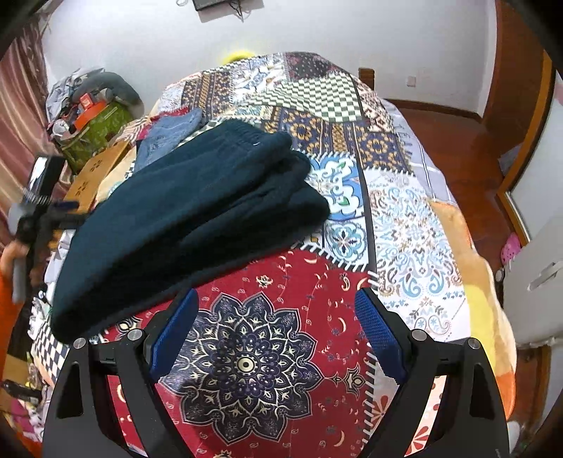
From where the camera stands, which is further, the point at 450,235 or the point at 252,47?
the point at 252,47

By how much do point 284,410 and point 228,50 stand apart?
1682 mm

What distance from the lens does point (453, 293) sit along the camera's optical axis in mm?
161

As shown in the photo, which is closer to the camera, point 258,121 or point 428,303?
point 428,303

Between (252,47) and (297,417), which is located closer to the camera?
(297,417)

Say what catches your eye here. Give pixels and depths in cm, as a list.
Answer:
- patchwork bedspread (405, 226): 23.2 cm

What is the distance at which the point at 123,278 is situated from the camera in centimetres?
14.2

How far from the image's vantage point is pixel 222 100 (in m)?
0.60

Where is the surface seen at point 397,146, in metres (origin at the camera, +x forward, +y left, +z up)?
(0.352, -0.240, 0.171)

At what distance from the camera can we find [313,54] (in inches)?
20.51

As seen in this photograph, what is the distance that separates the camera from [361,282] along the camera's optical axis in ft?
0.74

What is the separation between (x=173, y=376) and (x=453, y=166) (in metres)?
1.50

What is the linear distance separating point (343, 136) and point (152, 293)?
414mm

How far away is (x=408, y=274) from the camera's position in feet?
0.65

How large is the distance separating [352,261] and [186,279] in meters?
0.18

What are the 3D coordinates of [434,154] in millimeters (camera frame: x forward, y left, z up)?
(1005, -981, 487)

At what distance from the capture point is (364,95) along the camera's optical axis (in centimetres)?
41.4

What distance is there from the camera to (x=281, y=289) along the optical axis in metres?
0.18
